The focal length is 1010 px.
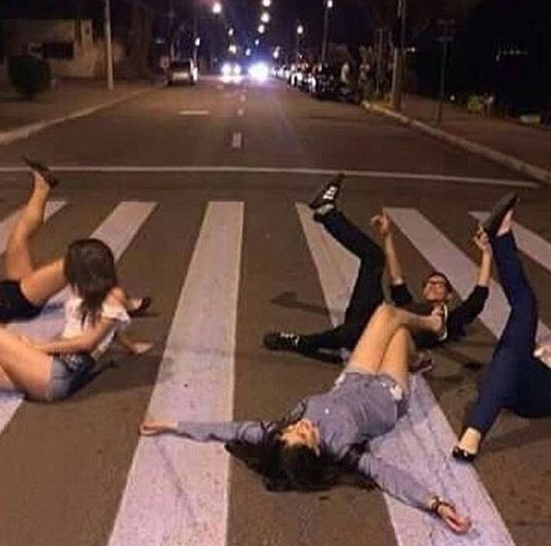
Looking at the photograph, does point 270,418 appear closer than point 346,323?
Yes

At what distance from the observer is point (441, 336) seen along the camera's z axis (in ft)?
21.9

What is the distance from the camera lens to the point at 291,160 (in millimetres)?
18694

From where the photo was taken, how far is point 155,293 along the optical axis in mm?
8231

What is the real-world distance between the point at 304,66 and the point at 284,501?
7478cm

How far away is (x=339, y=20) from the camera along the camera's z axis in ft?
217

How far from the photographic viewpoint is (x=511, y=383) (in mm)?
5262

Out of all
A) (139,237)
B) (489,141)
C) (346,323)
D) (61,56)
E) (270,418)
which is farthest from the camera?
(61,56)

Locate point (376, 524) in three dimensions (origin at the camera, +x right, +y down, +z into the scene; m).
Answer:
(0.44, 1.09, 4.33)

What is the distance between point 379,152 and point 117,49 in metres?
54.0

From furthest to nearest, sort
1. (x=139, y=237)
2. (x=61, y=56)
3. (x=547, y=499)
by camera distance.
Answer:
(x=61, y=56) → (x=139, y=237) → (x=547, y=499)

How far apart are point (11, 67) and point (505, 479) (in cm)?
3348

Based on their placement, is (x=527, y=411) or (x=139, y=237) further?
(x=139, y=237)

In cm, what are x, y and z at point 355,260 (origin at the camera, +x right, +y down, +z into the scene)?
(76, -12, 968)

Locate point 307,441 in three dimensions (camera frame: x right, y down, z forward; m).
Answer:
(0.14, 0.76, 4.51)

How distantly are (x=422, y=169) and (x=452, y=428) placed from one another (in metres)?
13.2

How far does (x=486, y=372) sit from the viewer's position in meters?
5.43

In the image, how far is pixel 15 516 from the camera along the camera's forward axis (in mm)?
4309

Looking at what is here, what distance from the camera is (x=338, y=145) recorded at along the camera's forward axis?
73.5ft

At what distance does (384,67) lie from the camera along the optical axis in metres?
52.5

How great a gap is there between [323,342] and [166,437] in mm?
1750

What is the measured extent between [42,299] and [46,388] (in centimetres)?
164

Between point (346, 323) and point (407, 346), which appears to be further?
point (346, 323)
